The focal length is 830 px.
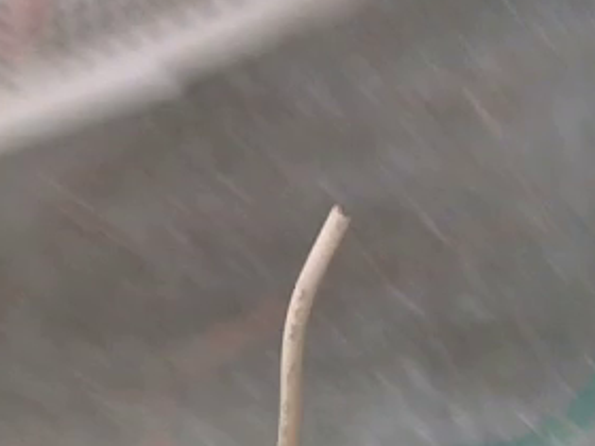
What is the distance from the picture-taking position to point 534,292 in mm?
299

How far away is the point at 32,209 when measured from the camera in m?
0.433

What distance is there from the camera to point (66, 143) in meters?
0.419

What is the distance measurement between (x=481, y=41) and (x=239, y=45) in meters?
0.108

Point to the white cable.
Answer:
[294, 351]

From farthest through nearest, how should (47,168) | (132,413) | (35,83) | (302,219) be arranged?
1. (47,168)
2. (132,413)
3. (302,219)
4. (35,83)

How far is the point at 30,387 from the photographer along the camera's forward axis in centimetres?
43.7

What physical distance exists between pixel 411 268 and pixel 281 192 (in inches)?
2.63

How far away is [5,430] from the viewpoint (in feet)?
1.469

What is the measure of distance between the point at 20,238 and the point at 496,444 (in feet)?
0.881

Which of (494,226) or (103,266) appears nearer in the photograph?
(494,226)

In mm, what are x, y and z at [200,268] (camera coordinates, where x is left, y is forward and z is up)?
(44, 377, -21)

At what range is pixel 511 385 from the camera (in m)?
0.303

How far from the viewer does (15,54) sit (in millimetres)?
428

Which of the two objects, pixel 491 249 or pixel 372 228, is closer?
pixel 491 249

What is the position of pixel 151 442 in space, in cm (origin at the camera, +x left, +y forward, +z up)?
(7.0, 39.3, -10.6)

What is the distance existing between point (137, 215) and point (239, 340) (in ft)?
0.266

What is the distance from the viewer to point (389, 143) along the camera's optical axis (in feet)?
1.076
